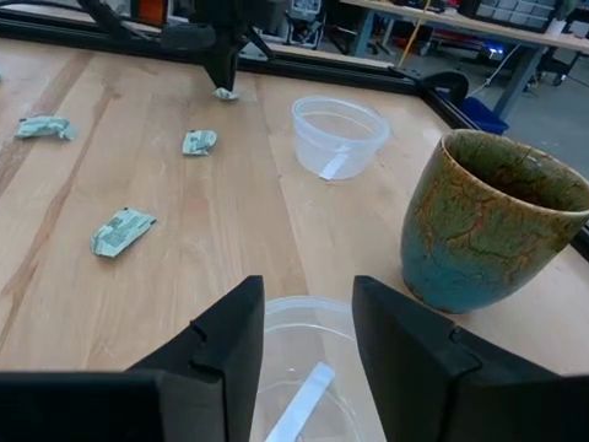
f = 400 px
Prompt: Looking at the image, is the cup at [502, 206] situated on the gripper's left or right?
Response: That's right.

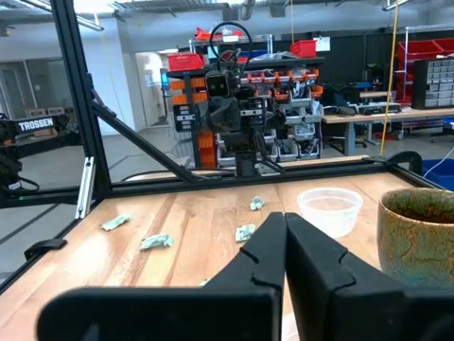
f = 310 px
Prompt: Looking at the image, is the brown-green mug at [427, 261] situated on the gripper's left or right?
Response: That's right.

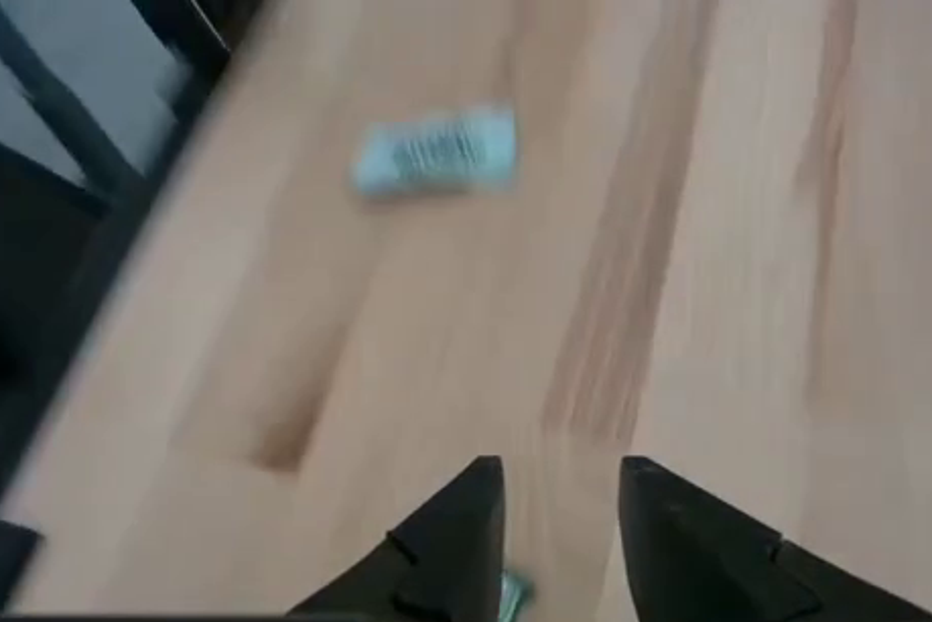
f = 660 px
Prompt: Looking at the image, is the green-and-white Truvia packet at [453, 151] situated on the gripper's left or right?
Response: That's left.

